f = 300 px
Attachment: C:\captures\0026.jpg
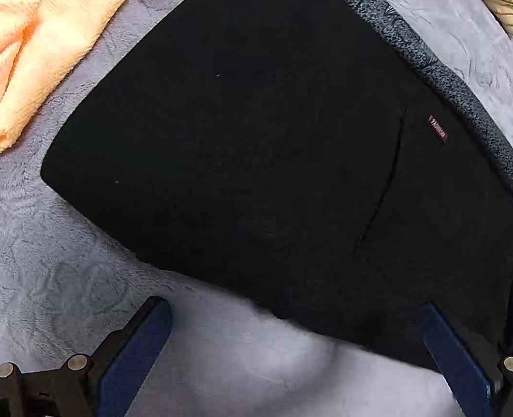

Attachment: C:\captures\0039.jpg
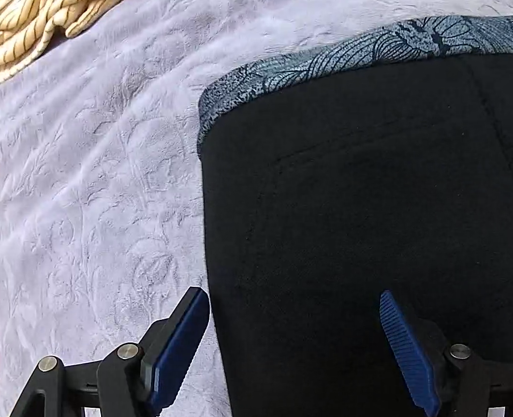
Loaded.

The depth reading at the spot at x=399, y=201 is 11.2 centimetres.
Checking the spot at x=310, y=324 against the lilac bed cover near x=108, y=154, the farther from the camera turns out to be the lilac bed cover near x=108, y=154.
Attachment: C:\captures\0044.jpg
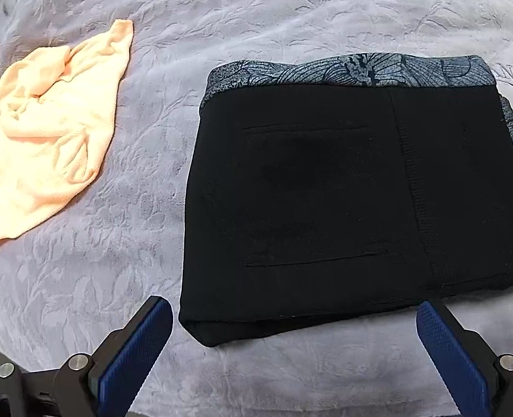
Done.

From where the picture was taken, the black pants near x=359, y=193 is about 19.0 centimetres away.
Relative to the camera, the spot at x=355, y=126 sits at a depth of 20.0 centimetres.
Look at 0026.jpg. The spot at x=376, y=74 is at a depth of 14.0 centimetres.
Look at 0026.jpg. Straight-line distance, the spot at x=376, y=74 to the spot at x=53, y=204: 16.5 centimetres.
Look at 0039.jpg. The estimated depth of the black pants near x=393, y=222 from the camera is 11.1 centimetres.
